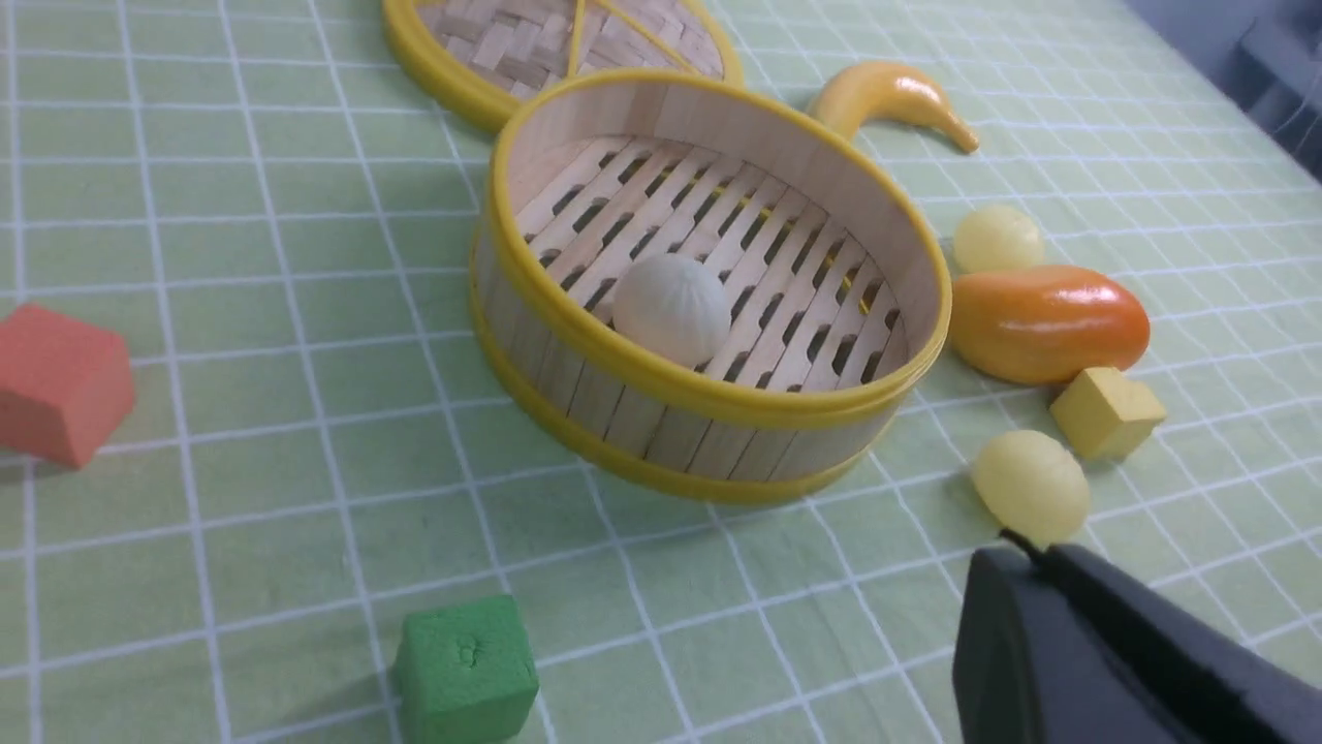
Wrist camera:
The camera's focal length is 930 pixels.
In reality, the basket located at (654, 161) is 196 millimetres wide.
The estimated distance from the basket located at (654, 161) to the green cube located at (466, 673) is 302 millimetres.
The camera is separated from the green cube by 280 millimetres.
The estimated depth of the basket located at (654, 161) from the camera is 495 millimetres.
